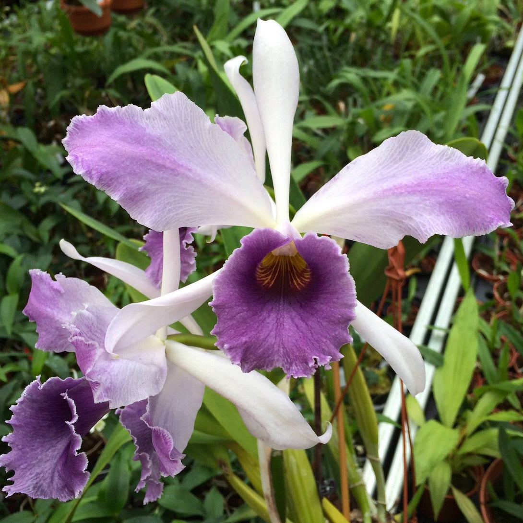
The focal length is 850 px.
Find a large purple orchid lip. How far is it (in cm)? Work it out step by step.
Position in the image: (283, 303)
Edge pixels: (242, 368), (328, 238)
Apparent size = sqrt((328 - 242)**2 + (368 - 238)**2) = 156 px
True size ~ 5.7 cm
Distance from the camera = focal length * true size / apparent size = 850 * 5.7 / 156 = 31.1 cm
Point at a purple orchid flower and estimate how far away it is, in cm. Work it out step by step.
Position in the image: (274, 259)
Edge pixels: (67, 139), (506, 224)
Apparent size = sqrt((506 - 67)**2 + (224 - 139)**2) = 447 px
True size ~ 16.2 cm
Distance from the camera = focal length * true size / apparent size = 850 * 16.2 / 447 = 30.8 cm
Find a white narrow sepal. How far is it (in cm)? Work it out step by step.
Position in the image: (276, 102)
Edge pixels: (271, 21), (284, 220)
Apparent size = sqrt((284 - 271)**2 + (220 - 21)**2) = 199 px
True size ~ 7.8 cm
Distance from the camera = focal length * true size / apparent size = 850 * 7.8 / 199 = 33.3 cm
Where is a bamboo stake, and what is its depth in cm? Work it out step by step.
Position in the image: (341, 446)
Edge pixels: (335, 361), (348, 520)
Apparent size = sqrt((348 - 335)**2 + (520 - 361)**2) = 160 px
True size ~ 8.2 cm
Distance from the camera = focal length * true size / apparent size = 850 * 8.2 / 160 = 43.6 cm
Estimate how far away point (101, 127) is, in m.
0.296
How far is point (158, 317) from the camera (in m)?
0.317
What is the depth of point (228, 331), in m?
0.302
